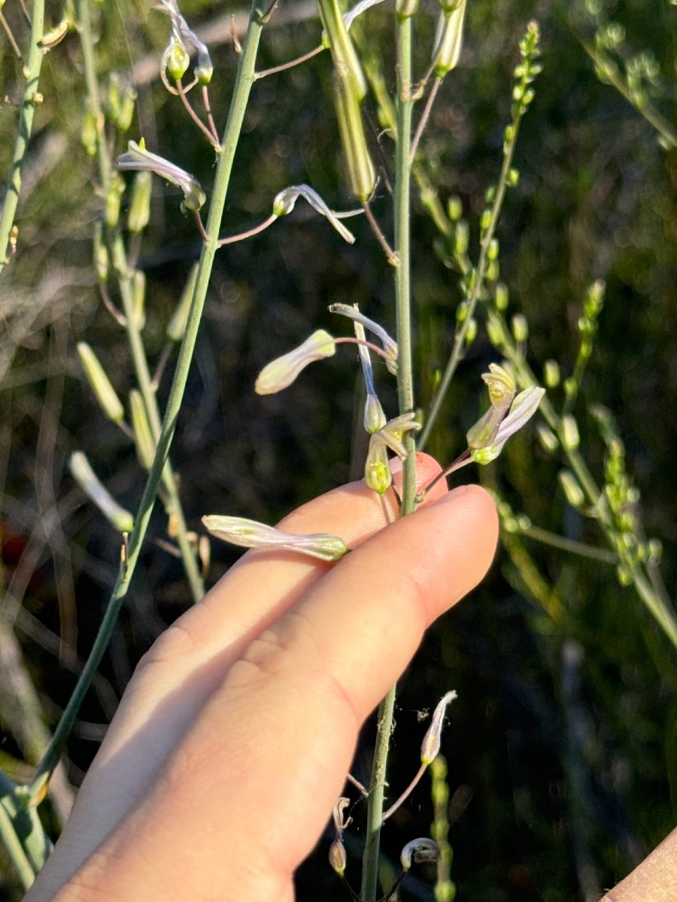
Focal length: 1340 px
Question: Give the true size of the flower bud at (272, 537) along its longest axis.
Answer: The span of the flower bud at (272, 537) along its longest direction is 2.3 centimeters.

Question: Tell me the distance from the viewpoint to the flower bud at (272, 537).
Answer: From the lens, the flower bud at (272, 537) is about 21.0 centimeters away.

